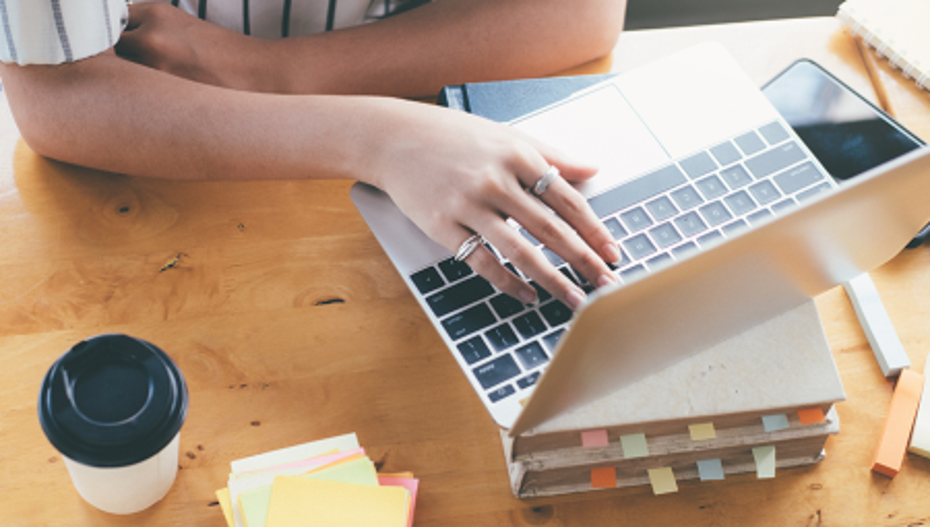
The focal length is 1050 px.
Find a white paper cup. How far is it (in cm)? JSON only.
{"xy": [116, 420], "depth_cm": 56.3}
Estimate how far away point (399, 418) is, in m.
0.684
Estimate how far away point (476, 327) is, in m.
0.667
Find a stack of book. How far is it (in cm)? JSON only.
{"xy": [693, 418], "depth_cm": 64.7}
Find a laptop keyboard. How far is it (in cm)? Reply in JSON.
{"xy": [643, 246], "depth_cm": 70.4}
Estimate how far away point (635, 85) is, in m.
0.781
